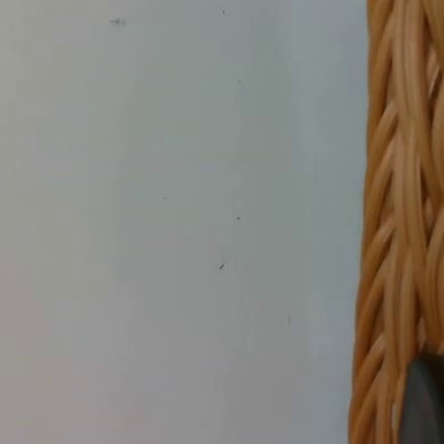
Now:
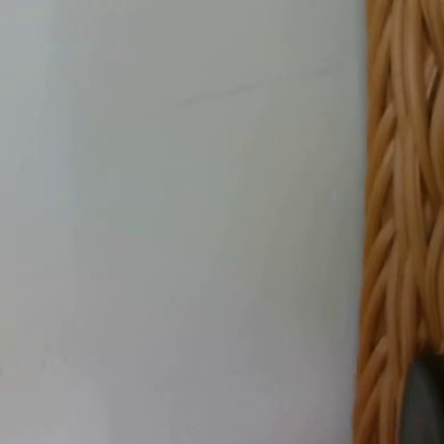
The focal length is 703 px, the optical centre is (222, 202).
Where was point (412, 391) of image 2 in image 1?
on the gripper
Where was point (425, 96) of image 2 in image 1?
moved
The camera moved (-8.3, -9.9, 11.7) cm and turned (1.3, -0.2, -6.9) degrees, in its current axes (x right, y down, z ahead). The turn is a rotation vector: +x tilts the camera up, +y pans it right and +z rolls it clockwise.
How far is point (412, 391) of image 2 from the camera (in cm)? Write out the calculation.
Match in image 1: it moves with the camera, so can't triangulate
Depth by eye ~ 11.4 cm
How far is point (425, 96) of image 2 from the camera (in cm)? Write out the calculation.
Match in image 1: it moved, so can't triangulate
Depth by eye ~ 12.9 cm
